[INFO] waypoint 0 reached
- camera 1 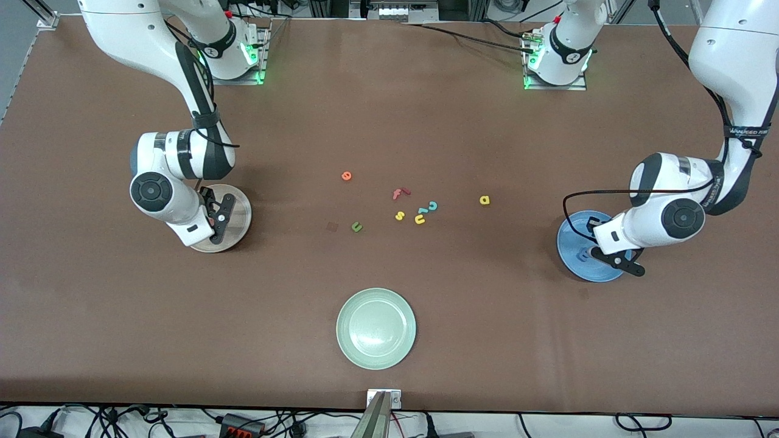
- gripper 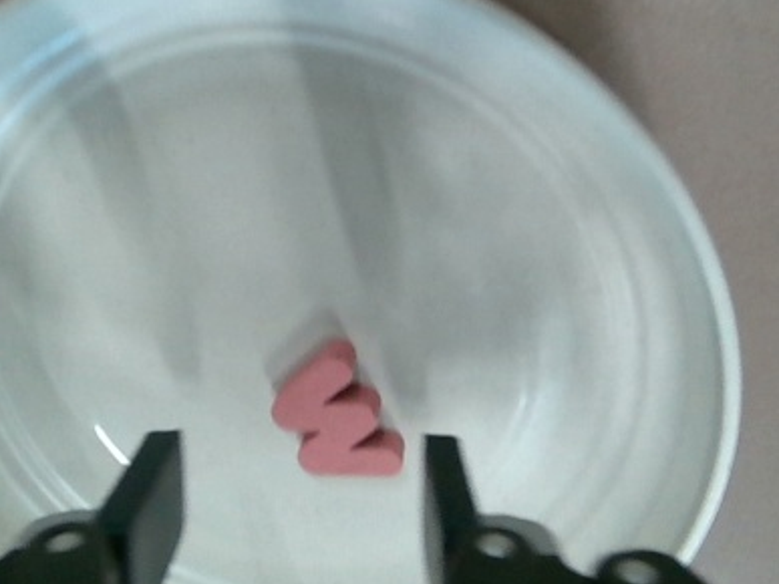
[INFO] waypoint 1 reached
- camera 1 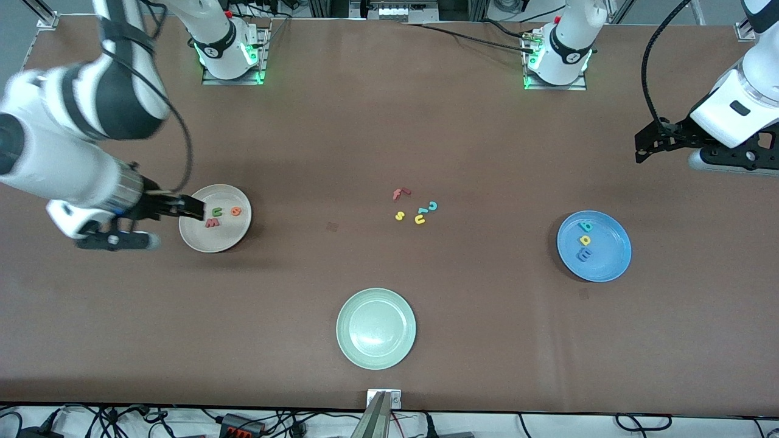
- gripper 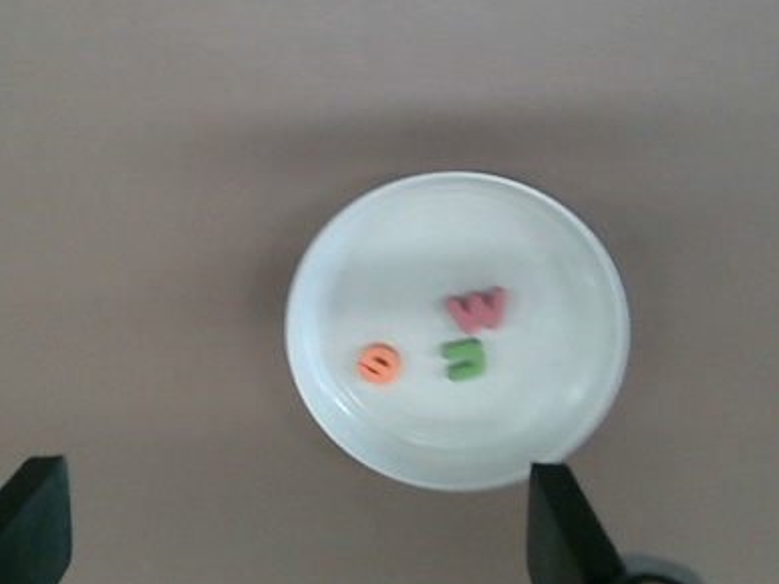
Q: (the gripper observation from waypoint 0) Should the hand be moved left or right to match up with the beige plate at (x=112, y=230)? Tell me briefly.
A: Left.
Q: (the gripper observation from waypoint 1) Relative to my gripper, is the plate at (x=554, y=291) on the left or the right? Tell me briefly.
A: From what I can see, right.
